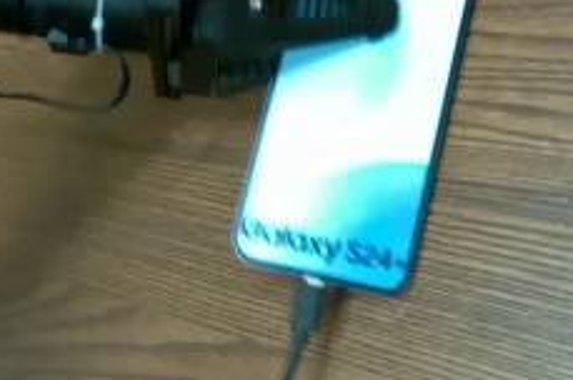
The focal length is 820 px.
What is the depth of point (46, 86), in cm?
51.6
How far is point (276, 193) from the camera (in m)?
0.358
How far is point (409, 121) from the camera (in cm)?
34.8
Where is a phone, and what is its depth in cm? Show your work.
Location: (359, 101)
Endpoints: (273, 84), (446, 123)
Size in pixels = √((446 − 273)² + (123 − 84)²) = 177 px
Physical size ≈ 7.7 cm
Distance = focal length × physical size ÷ size in pixels = 820 × 7.7 ÷ 177 = 35.7 cm
